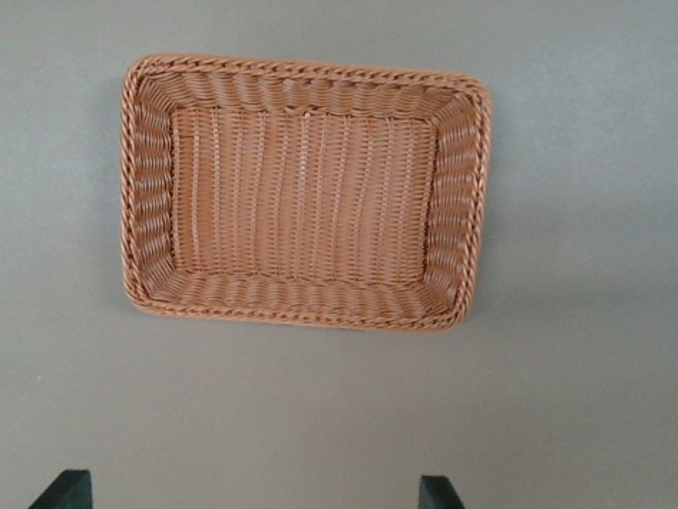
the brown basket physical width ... 34 centimeters
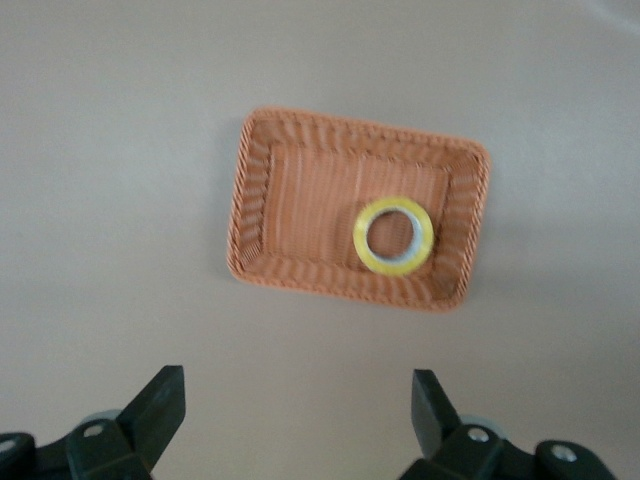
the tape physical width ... 12 centimeters
